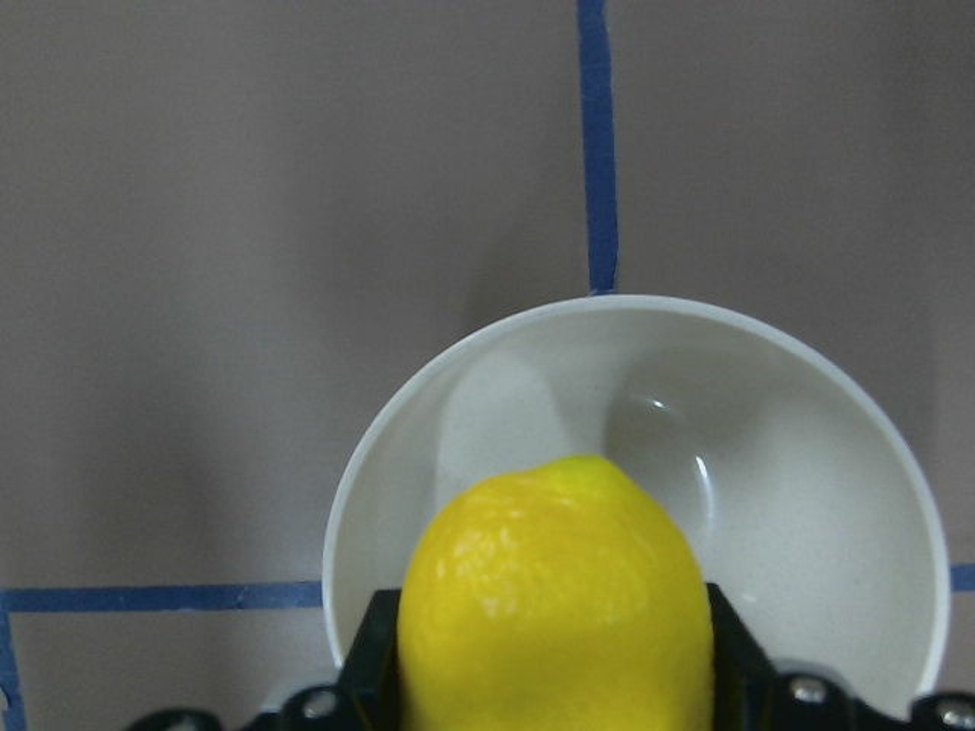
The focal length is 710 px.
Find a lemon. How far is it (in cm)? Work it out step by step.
Location: (556, 612)
Edge pixels: (402, 593), (706, 593)
Size in the image = 706 − 402 = 304 px
Real size ≈ 6.2 cm
Distance = focal length × real size ÷ size in the image = 710 × 6.2 ÷ 304 = 14.5 cm
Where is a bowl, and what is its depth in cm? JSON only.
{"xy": [794, 488], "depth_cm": 23.1}
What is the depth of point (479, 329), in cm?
24.1
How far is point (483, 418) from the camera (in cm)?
23.8
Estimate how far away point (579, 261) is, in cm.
23.4
